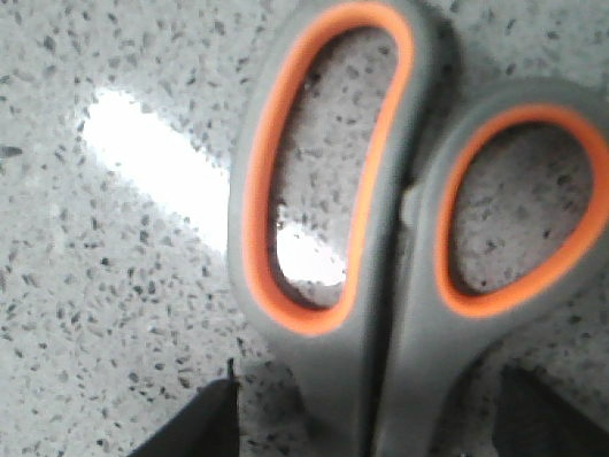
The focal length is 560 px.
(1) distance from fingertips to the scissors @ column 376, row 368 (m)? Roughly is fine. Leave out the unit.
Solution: 0.01
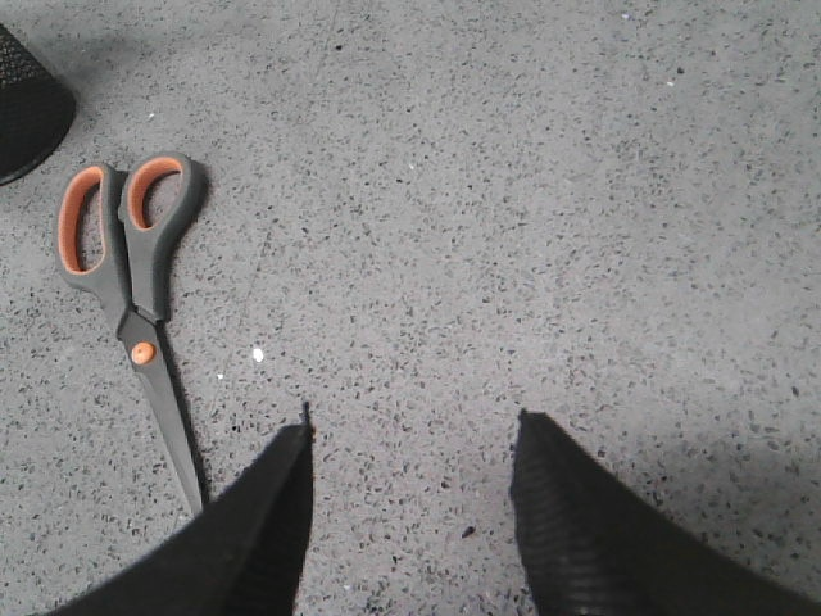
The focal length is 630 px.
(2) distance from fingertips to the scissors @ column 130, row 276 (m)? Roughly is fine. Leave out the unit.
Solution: 0.23
